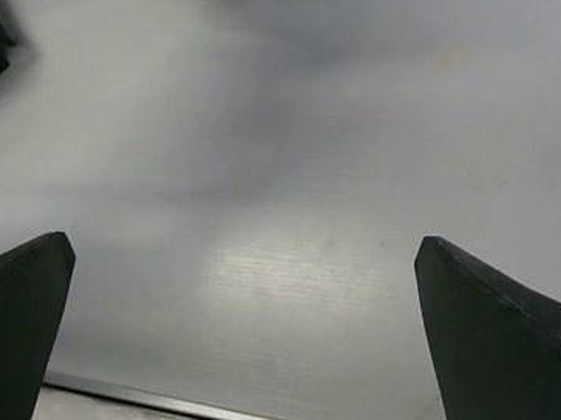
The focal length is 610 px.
The range from the camera to the spot at pixel <59, 192> is 19.1 inches.
The camera sees the spot at pixel <374, 105> at a depth of 16.4 inches.
The camera is separated from the spot at pixel <481, 270> by 4.7 inches.
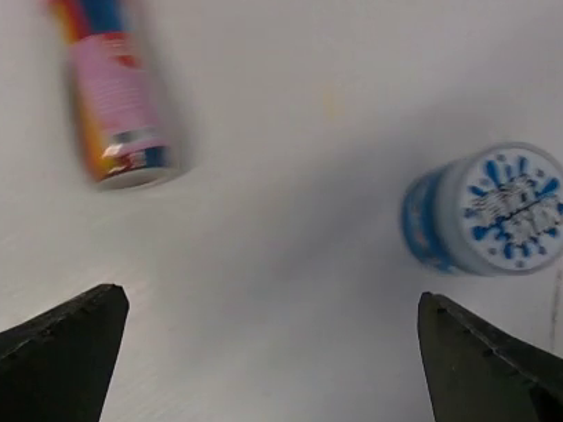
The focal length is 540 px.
The range from the camera to the spot at pixel <159, 139> is 10.4 inches.
The camera sees the spot at pixel <111, 53> at a depth of 10.4 inches.
The camera is separated from the spot at pixel <43, 261> by 11.3 inches.
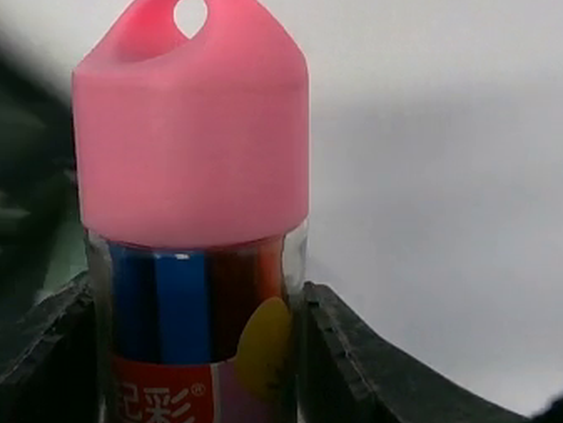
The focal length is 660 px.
The range from the camera to the spot at pixel <24, 52> is 12.6 inches.
The camera sees the spot at pixel <271, 82> at a depth of 4.3 inches.
The camera is separated from the spot at pixel <344, 196> by 12.7 inches.
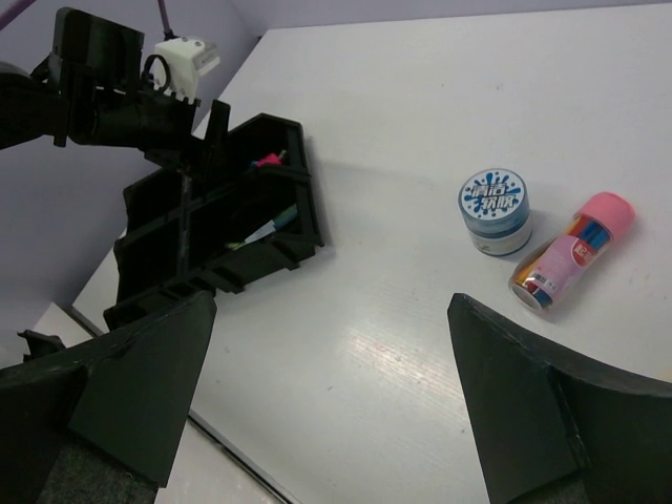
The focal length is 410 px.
The range from the camera to the spot at pixel <508, 460> is 3.8 inches.
The camera sees the spot at pixel <449, 251> at a depth of 18.3 inches.
The camera is separated from the spot at pixel <84, 338> by 26.2 inches.
